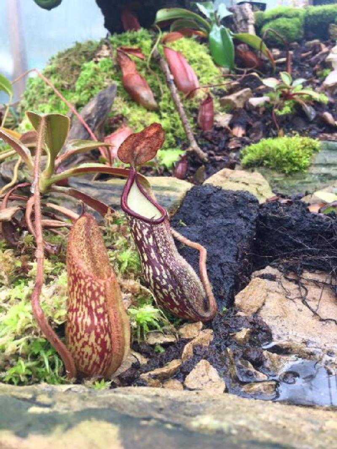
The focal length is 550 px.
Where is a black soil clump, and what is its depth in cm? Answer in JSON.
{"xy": [219, 236], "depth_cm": 49.5}
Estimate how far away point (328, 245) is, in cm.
50.6
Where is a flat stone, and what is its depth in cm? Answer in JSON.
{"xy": [242, 183], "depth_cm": 67.2}
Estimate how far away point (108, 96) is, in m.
0.71
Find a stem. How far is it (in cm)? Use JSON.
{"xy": [40, 266], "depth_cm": 33.7}
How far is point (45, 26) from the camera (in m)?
0.95
